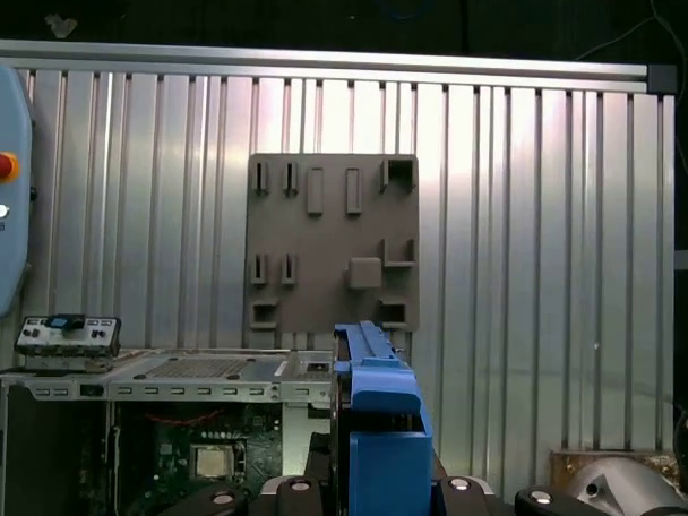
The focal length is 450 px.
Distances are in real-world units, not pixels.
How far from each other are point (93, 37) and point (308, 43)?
67.1cm

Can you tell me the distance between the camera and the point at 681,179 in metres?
1.380

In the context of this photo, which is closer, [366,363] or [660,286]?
[366,363]

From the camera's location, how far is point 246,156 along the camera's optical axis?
55.5 cm

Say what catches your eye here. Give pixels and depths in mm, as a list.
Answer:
- rounded silver-grey metal housing (622, 492): 482 mm

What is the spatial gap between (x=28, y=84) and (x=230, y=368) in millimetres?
447

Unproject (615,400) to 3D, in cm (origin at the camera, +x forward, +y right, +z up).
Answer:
(54.9, 33.7, -17.7)

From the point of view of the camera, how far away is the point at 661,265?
1.829 feet

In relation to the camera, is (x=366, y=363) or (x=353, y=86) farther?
(x=353, y=86)

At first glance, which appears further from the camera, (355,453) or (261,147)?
(261,147)

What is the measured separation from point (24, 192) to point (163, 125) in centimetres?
17.4

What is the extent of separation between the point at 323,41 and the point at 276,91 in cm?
95.0

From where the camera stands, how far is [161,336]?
54.1 centimetres

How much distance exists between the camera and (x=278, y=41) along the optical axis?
1391 mm

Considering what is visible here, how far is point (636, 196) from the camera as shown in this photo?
561 mm

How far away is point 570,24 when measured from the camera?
1397 millimetres

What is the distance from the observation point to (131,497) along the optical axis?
0.468 metres

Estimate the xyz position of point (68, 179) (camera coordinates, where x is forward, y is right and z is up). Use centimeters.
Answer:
(54.9, -34.0, 9.7)
